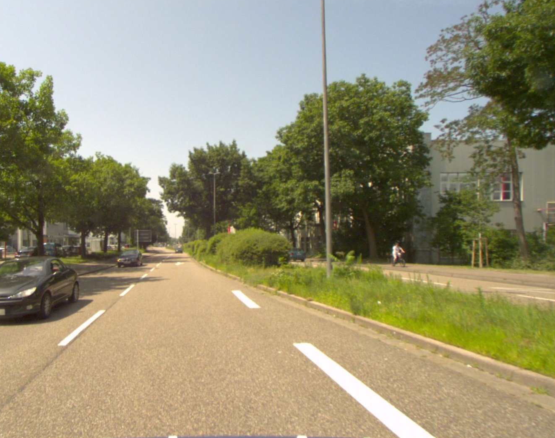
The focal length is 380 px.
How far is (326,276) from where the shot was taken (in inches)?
519

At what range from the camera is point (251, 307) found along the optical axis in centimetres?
978

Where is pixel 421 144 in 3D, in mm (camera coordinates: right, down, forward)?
(13049, -7078, 43368)

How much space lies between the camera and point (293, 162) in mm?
37725

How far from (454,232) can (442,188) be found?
11.1 metres

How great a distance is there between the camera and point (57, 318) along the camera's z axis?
7.93 m

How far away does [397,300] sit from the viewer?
8974 mm

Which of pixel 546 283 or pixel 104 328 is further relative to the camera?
pixel 546 283

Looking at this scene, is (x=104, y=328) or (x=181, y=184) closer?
(x=104, y=328)

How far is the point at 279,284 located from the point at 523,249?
86.3 ft

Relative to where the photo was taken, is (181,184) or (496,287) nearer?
(496,287)

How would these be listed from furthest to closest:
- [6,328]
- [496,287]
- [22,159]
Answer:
[496,287]
[22,159]
[6,328]

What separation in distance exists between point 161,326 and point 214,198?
47.0 meters

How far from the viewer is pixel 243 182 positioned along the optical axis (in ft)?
150

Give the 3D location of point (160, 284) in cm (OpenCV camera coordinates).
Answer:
(-490, 270, 1506)

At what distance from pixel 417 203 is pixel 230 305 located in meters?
30.2

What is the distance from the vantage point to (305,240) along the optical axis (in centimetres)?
7862

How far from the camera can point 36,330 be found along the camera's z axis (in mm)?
6595

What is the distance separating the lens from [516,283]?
19055 millimetres

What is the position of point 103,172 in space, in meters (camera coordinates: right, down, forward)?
(-17.14, -4.79, 34.94)

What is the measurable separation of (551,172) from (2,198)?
52742 mm

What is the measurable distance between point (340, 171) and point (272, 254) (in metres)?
18.0

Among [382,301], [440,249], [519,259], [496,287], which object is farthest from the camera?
[440,249]
